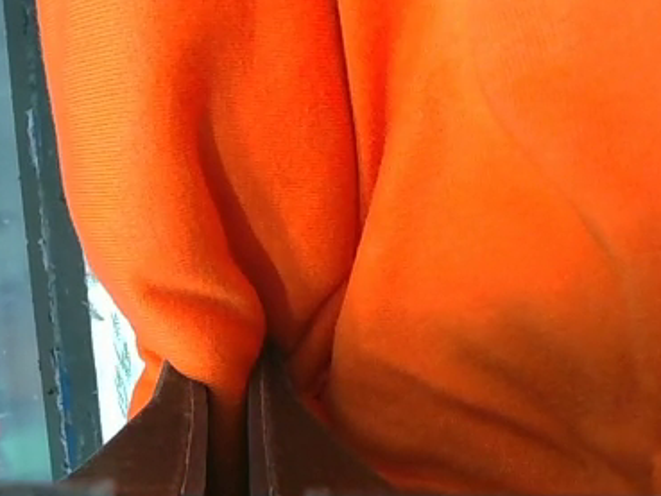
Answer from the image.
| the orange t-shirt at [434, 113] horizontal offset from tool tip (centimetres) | 3.0 right |
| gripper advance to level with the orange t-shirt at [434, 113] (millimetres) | 6 |
